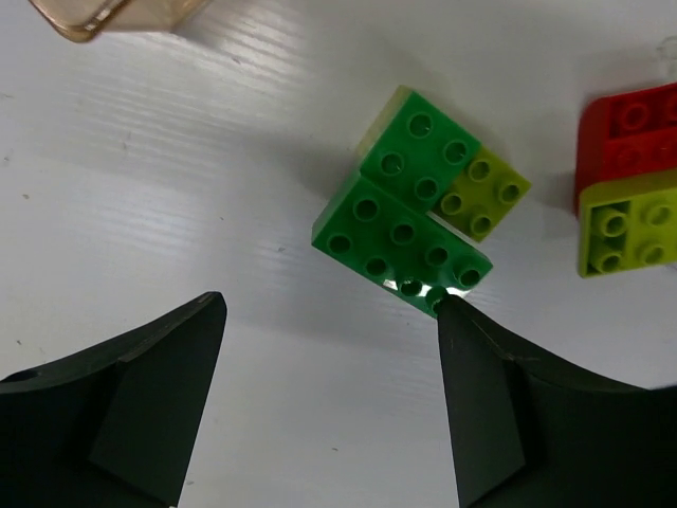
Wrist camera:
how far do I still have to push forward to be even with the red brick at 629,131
Around 5.5 centimeters.
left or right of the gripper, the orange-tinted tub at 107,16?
Left.
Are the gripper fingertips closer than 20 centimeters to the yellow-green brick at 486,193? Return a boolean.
True
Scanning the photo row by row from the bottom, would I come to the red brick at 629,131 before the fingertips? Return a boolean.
False.
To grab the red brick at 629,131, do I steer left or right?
Right.
